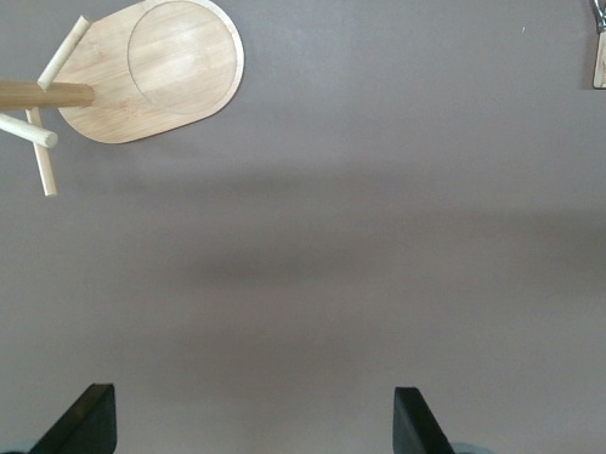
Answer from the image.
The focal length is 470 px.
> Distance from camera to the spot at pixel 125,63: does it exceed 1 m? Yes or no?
No.
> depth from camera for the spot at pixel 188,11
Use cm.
49.2 cm.
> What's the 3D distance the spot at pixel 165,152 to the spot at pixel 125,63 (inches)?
4.2 in.
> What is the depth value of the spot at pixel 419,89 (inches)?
21.2 in.
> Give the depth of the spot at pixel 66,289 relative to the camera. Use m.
0.582 m.
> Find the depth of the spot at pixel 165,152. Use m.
0.542 m.
